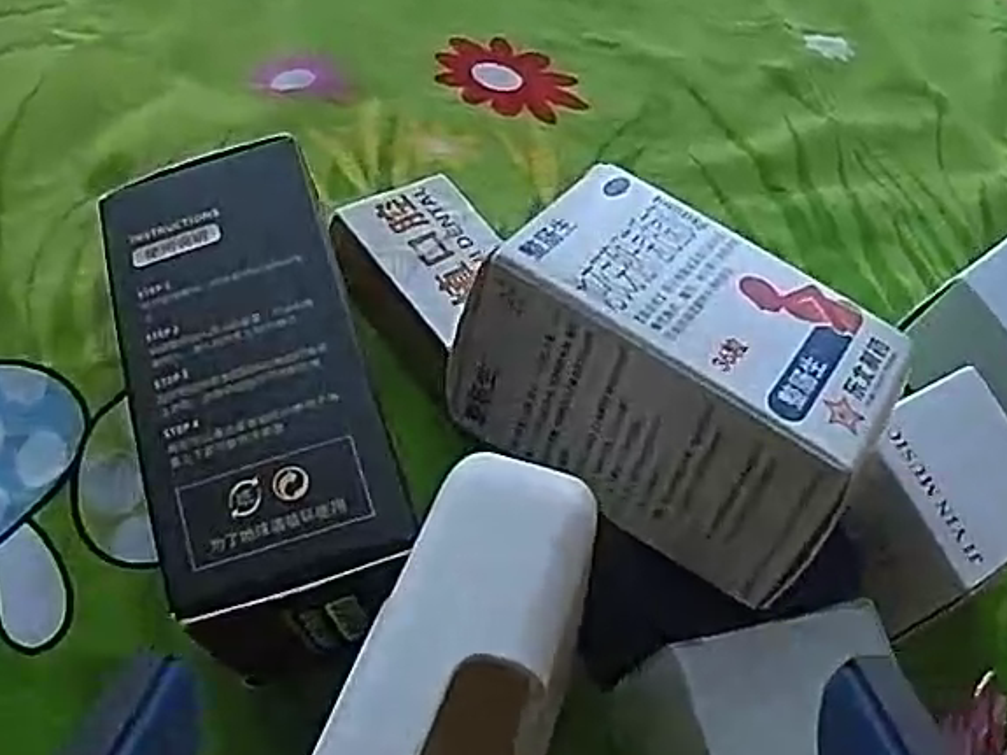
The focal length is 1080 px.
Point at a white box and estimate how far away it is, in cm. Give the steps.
Location: (636, 349)
Edge pixels: (488, 266), (851, 485)
Size in the image = sqrt((851 - 488)^2 + (485 - 266)^2) = 424 px
Real size: about 6.7 cm
Distance = focal length * real size / size in the image = 1080 * 6.7 / 424 = 17.1 cm
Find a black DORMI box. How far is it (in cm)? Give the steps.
Location: (277, 500)
Edge pixels: (139, 455), (369, 383)
Size in the image = sqrt((369 - 139)^2 + (455 - 383)^2) = 241 px
Real size: about 3.8 cm
Distance = focal length * real size / size in the image = 1080 * 3.8 / 241 = 17.0 cm
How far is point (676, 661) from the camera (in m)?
0.17
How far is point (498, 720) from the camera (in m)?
0.14
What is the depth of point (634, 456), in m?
0.18
